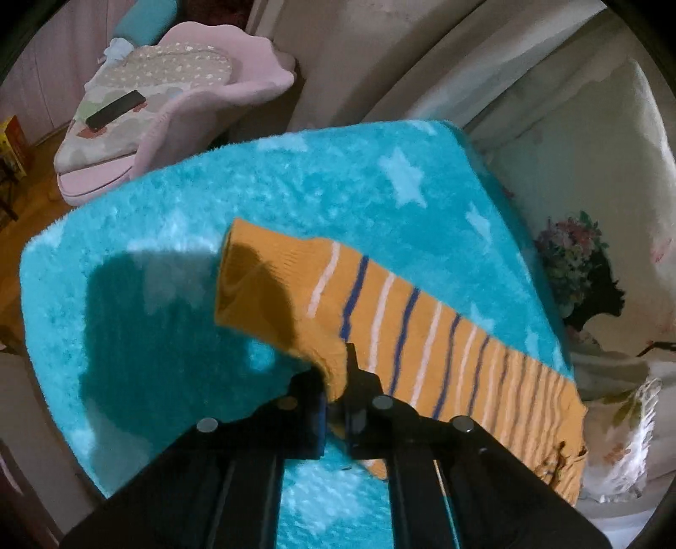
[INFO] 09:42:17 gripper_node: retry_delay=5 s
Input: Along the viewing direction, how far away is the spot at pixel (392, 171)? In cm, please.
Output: 18.4 centimeters
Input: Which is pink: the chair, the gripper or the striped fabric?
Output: Chair
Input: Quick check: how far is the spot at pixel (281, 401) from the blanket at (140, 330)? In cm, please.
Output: 7.6 centimeters
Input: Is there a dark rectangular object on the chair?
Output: Yes, a dark rectangular object is lying on the chair.
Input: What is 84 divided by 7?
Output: 84 divided by 7 is 12.
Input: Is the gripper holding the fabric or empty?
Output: The gripper is holding the fabric.
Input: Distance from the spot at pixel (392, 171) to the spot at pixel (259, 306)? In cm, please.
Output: 14.3 centimeters
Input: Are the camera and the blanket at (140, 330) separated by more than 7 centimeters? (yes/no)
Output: yes
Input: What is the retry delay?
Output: The retry delay is 5 s.
